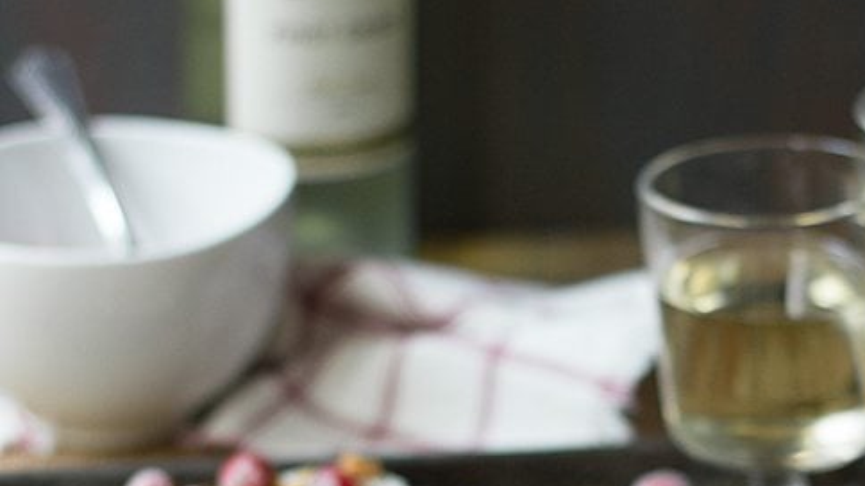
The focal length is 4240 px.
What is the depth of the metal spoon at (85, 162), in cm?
125.3
